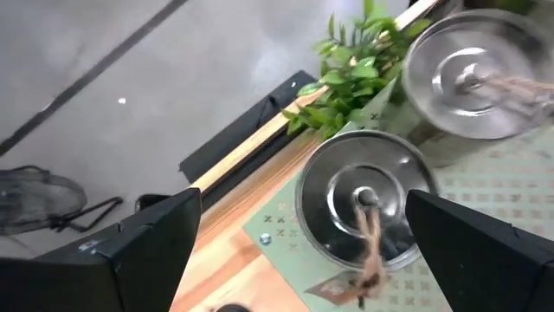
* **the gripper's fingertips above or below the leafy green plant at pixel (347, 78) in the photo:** Below
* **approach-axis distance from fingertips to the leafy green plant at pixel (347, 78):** 17.4 centimeters
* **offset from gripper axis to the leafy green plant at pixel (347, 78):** Right by 5.3 centimeters, up by 3.7 centimeters
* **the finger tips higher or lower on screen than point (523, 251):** Higher
